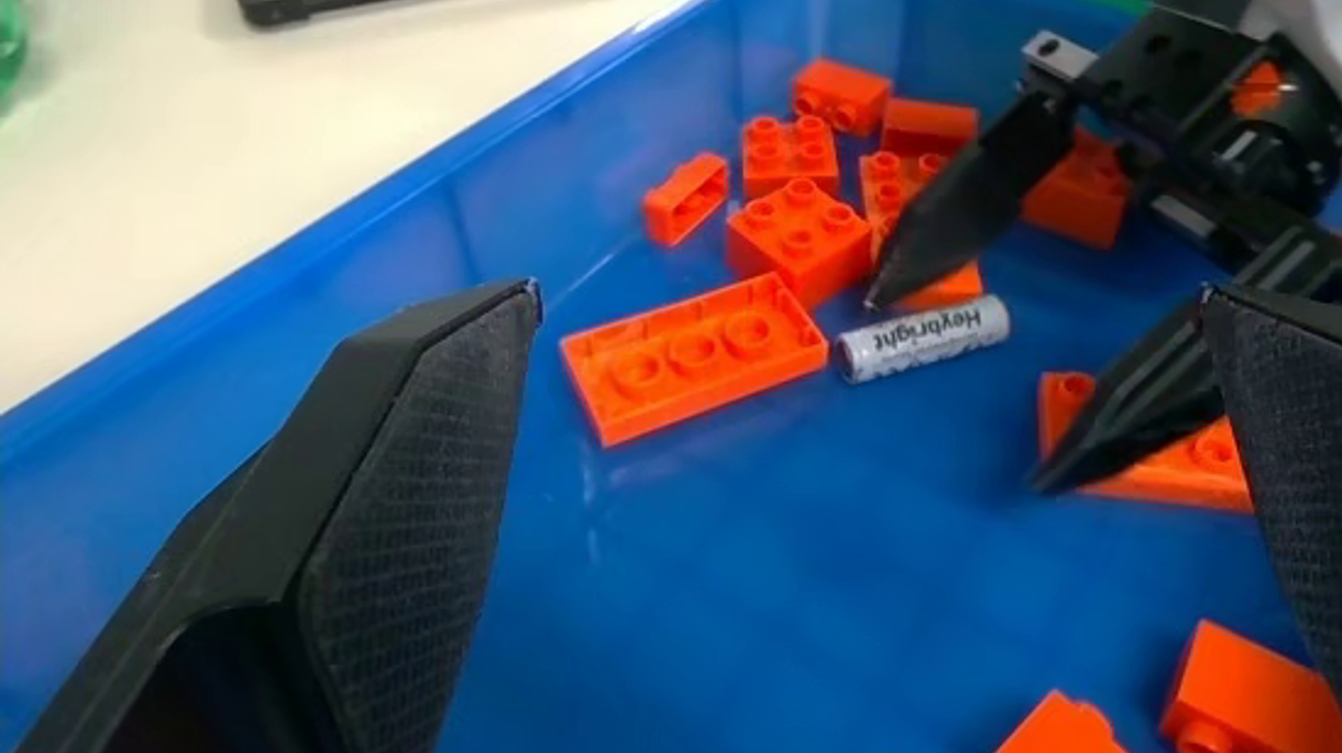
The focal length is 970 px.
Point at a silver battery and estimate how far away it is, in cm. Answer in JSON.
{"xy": [937, 333], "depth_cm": 24.5}
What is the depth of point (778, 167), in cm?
30.0
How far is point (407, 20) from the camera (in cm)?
39.6
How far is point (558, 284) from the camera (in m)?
0.263
